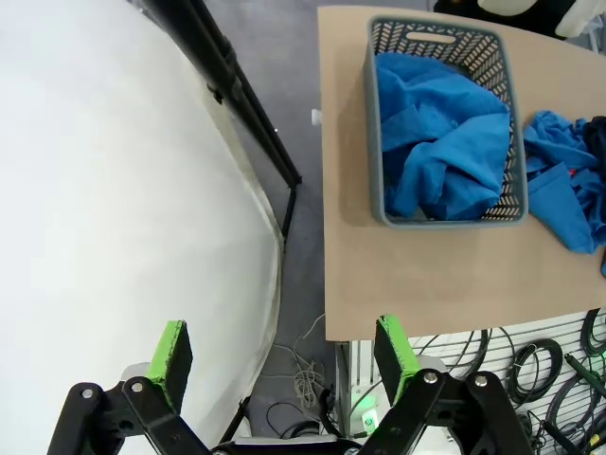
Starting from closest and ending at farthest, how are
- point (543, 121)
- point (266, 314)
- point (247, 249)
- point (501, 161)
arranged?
point (501, 161), point (543, 121), point (247, 249), point (266, 314)

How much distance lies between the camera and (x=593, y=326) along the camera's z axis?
2.181 feet

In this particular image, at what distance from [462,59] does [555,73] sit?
0.253 metres

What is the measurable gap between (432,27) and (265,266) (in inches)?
36.78

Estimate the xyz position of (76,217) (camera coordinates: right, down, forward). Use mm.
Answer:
(-275, -15, 355)

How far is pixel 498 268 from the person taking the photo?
54.2 cm

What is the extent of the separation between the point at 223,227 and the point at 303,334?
74.3 centimetres

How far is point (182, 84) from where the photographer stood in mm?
1161

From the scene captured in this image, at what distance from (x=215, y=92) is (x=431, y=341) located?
0.617 m

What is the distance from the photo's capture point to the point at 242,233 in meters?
1.003

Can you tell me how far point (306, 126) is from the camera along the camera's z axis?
4.626ft

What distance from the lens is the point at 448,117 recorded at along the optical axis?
0.459m

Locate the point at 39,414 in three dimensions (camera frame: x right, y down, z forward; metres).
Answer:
(-0.286, 0.201, 0.252)

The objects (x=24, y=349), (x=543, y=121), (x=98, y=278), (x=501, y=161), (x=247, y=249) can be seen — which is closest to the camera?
(x=24, y=349)

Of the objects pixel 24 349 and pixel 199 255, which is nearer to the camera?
pixel 24 349

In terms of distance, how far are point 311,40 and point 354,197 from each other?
3.839 ft

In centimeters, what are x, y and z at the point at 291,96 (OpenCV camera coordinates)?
(-5.0, -57.5, 140.8)

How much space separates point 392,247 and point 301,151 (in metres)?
0.951

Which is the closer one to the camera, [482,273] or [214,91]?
[214,91]

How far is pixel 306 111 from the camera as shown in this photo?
140.8 cm

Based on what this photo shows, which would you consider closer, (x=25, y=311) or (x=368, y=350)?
(x=25, y=311)

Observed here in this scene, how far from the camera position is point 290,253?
1424 mm

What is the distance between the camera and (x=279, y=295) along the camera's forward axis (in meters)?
1.410
